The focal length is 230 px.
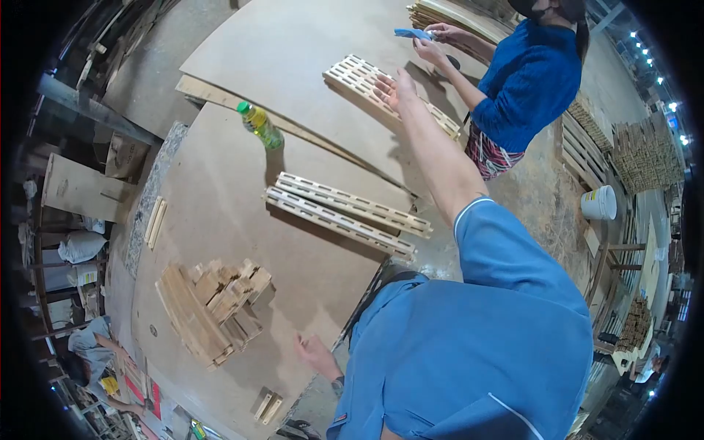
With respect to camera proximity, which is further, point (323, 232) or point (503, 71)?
point (323, 232)

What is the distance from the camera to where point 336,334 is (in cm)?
58.7

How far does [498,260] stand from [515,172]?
181.5cm

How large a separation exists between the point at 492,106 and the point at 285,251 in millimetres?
666

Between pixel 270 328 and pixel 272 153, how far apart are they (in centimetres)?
53.1

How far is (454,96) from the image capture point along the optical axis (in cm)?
62.9

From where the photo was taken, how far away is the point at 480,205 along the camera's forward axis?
245 mm

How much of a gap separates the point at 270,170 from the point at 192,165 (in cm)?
33.6

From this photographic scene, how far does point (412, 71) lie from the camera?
2.121 feet

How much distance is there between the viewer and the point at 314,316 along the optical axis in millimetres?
584

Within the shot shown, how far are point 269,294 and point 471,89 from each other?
810 mm

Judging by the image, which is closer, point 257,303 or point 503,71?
point 503,71

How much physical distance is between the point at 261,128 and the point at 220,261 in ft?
1.28

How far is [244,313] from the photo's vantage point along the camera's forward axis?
507mm

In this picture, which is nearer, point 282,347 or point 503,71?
point 503,71

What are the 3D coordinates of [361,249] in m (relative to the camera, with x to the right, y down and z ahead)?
(0.012, 0.078, 0.610)

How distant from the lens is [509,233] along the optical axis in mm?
212

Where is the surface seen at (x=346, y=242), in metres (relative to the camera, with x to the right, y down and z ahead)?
(-0.029, 0.057, 0.610)

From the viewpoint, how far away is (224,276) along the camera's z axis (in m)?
0.47

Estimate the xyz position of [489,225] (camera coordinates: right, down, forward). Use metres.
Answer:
(0.151, 0.005, 0.225)

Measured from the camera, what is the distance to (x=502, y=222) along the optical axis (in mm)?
224
